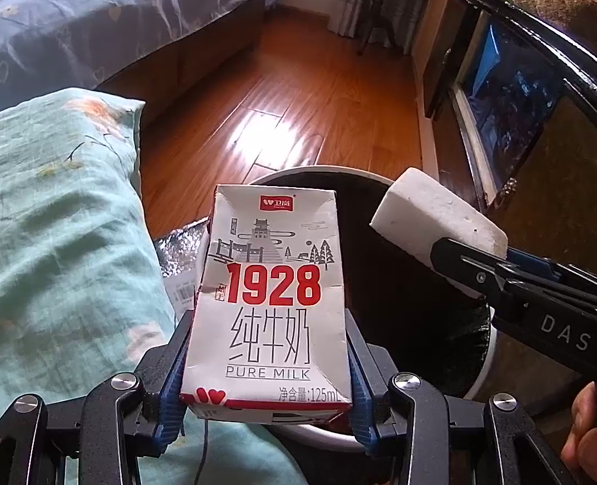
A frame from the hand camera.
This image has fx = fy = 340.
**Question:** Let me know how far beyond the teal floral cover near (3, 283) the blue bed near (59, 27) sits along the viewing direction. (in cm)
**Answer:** 28.4 cm

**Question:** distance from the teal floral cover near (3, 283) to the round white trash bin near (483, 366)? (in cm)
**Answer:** 27.1 cm

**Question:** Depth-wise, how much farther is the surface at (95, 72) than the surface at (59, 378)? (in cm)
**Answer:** 44.0 cm

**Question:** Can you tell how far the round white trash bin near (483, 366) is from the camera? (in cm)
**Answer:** 17.6 cm

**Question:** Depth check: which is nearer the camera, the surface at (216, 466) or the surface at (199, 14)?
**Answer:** the surface at (216, 466)

